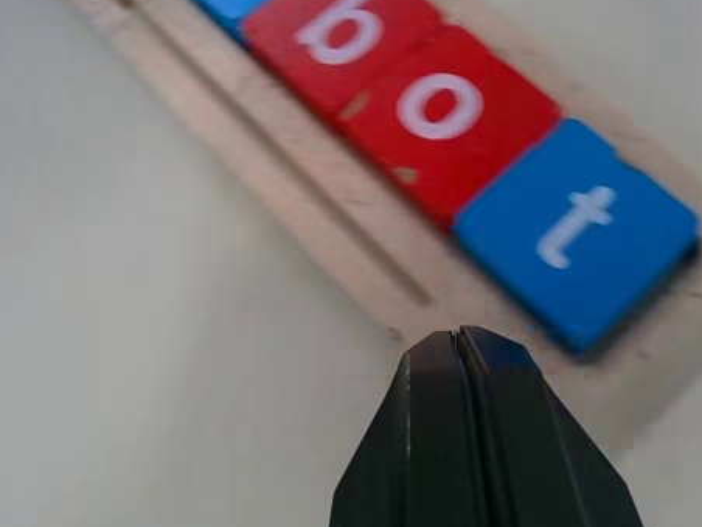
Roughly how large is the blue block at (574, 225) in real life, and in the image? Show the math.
Real size ~ 3.4 cm
Edges: (514, 166), (645, 296)
Size in pixels = sqrt((645 - 514)**2 + (296 - 166)**2) = 185 px
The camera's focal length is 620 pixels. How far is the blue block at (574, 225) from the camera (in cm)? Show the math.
Depth = focal length * real size / size in pixels = 620 * 3.4 / 185 = 11.4 cm
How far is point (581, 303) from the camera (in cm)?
10.7
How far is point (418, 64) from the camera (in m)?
0.125
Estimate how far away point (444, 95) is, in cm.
12.2
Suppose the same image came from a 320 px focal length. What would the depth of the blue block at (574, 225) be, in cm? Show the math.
Depth = focal length * real size / size in pixels = 320 * 3.4 / 185 = 5.9 cm
